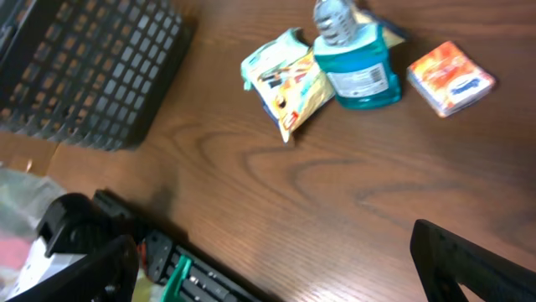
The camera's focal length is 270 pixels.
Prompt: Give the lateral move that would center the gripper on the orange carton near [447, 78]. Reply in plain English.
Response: The lateral move that lines the hand up with the orange carton near [447, 78] is 0.199 meters to the right.

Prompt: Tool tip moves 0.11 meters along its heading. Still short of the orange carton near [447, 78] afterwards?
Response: Yep.

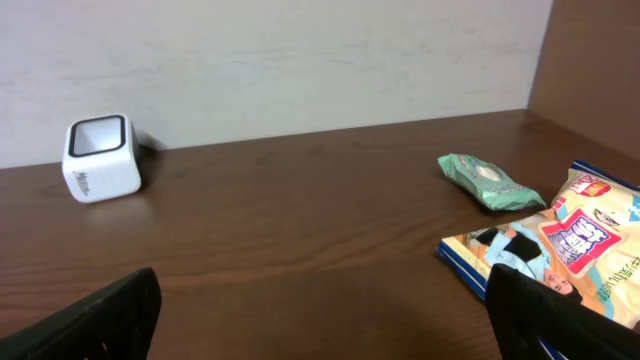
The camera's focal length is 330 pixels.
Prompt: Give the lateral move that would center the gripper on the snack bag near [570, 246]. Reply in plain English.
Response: The lateral move that lines the hand up with the snack bag near [570, 246] is 0.229 meters to the right.

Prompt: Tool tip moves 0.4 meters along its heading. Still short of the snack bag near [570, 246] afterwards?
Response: Nope.

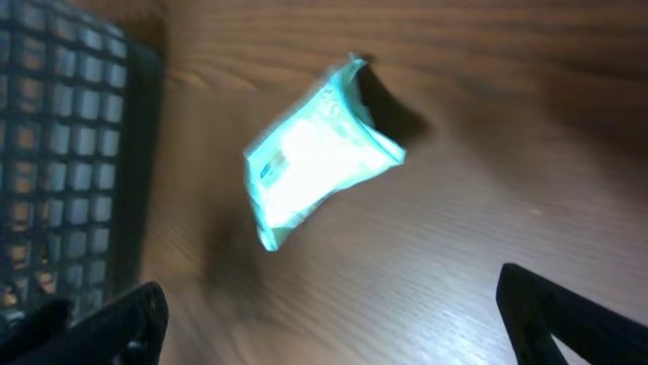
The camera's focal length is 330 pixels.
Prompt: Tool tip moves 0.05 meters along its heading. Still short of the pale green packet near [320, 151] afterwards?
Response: Yep.

